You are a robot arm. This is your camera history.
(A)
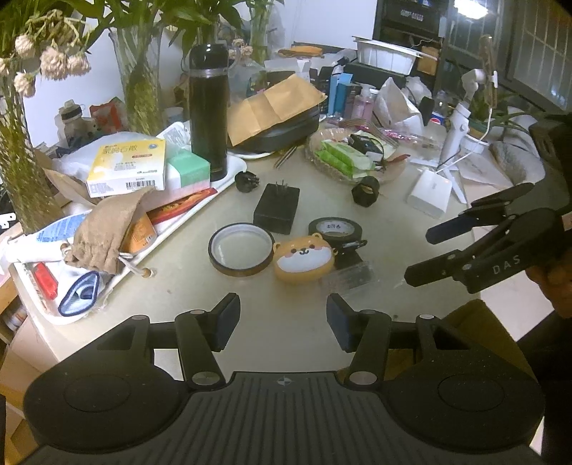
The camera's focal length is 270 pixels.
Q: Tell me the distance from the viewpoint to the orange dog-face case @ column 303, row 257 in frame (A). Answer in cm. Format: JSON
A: {"result_cm": 28.8}
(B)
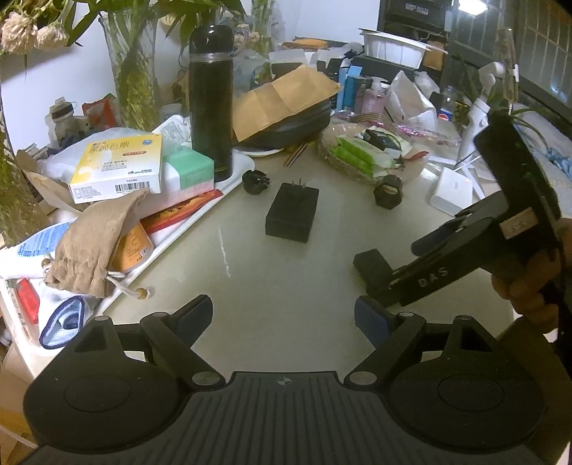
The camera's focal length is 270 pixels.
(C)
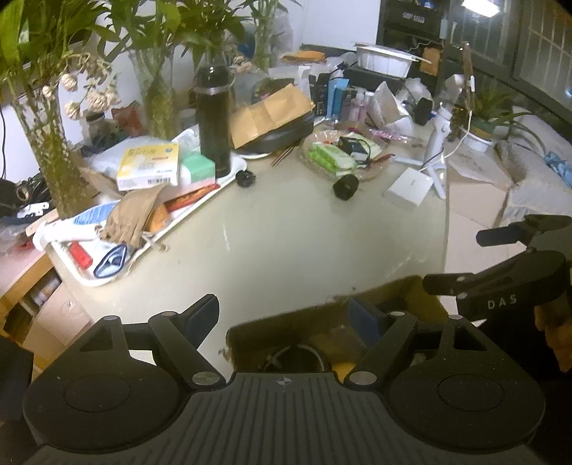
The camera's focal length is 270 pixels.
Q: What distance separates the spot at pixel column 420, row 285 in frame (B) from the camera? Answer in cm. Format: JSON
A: {"result_cm": 17.7}
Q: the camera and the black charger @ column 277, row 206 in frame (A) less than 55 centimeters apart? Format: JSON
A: {"result": true}
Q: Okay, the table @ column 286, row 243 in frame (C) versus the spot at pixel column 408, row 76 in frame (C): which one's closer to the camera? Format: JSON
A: {"result": "table @ column 286, row 243 in frame (C)"}
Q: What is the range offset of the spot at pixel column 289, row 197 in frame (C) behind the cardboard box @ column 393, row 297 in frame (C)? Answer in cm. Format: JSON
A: {"result_cm": 21.3}
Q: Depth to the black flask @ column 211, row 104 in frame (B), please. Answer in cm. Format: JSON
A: {"result_cm": 32.5}
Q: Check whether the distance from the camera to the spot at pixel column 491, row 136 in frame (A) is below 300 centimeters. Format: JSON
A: {"result": true}
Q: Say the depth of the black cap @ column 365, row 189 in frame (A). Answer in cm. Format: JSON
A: {"result_cm": 42.6}
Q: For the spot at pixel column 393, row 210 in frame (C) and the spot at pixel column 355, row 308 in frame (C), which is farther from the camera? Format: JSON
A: {"result": "spot at pixel column 393, row 210 in frame (C)"}
